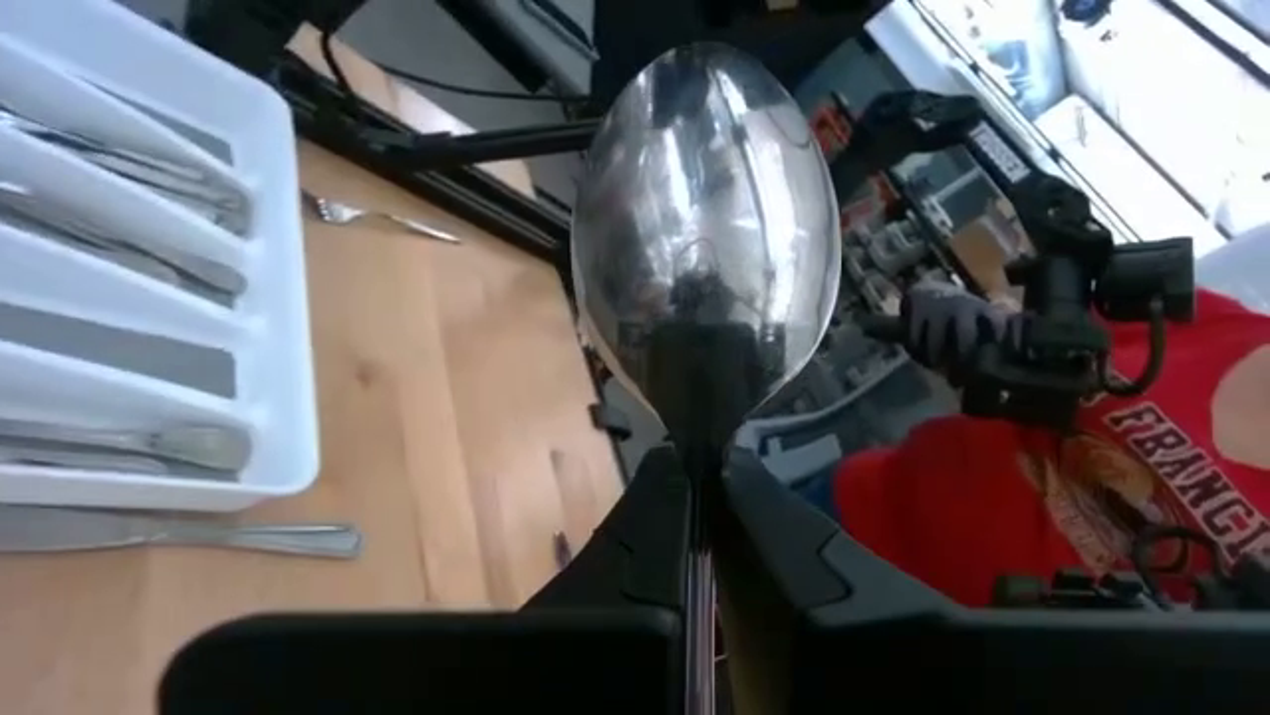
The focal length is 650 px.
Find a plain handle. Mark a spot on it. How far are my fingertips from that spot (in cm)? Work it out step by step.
Where the fingertips would meet: at (699, 476), depth ≈ 11.0 cm
Plain handle: at (302, 539), depth ≈ 33.3 cm
Forward = object depth − fingertip depth = 33.3 − 11.0 = 22.3 cm
Right of the fingertips ≈ -18.6 cm
Down from the fingertips ≈ 7.2 cm
Straight-line distance = √(forward² + right² + down²) = √(22.3² + (-18.6)² + 7.2²) = 29.9 cm
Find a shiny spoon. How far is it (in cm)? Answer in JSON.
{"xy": [707, 247], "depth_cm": 9.5}
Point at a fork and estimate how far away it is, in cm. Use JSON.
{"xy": [338, 215], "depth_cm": 48.7}
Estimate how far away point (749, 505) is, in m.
0.079
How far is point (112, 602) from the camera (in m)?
0.260
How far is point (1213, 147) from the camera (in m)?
3.545
